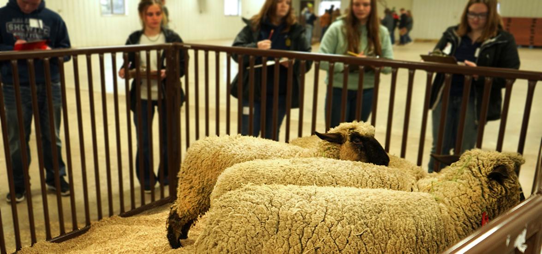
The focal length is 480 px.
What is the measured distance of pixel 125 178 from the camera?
476 cm

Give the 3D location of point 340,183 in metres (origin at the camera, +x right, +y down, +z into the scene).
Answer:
(0.29, 0.23, 2.01)

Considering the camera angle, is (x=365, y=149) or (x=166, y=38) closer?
(x=365, y=149)

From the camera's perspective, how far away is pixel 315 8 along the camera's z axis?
28922mm

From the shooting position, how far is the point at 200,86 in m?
9.98

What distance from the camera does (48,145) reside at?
13.1 ft

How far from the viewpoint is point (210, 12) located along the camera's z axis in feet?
78.9

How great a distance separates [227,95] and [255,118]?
0.42 meters

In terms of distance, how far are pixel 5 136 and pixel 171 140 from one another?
1341 mm

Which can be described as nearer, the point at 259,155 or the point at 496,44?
the point at 259,155

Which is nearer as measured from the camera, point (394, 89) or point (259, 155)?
point (259, 155)

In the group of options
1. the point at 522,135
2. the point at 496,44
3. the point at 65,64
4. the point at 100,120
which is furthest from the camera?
the point at 65,64

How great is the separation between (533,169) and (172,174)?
3700 mm

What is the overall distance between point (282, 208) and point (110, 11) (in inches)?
754

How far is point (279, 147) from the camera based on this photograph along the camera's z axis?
2.46m

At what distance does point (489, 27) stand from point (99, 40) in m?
17.4

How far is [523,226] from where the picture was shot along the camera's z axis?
3.17 feet

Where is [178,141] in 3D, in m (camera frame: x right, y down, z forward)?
(-0.77, 0.12, 3.96)

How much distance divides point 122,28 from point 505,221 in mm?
20373

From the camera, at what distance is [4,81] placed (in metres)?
3.59

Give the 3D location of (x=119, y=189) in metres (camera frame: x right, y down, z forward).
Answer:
(-1.14, 0.47, 3.60)

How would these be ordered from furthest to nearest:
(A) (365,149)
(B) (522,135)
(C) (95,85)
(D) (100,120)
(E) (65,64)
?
(E) (65,64)
(C) (95,85)
(D) (100,120)
(B) (522,135)
(A) (365,149)

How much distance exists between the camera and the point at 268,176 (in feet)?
6.45
